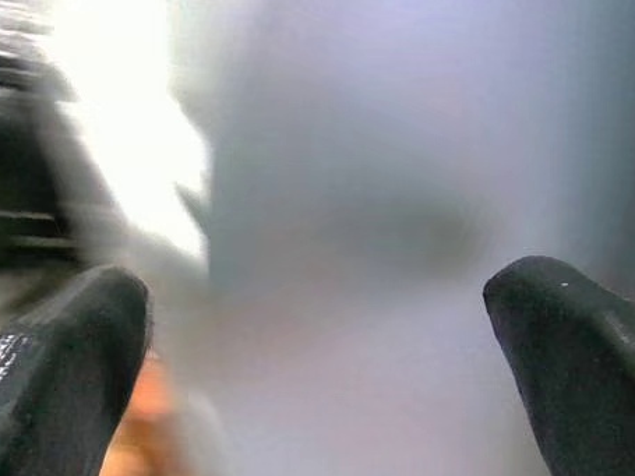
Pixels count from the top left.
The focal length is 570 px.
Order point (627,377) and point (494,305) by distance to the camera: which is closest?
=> point (627,377)
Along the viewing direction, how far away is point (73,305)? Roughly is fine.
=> 8 cm
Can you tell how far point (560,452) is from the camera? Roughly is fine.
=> 8 cm
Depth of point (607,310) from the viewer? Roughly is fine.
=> 8 cm
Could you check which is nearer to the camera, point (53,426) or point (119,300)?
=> point (53,426)
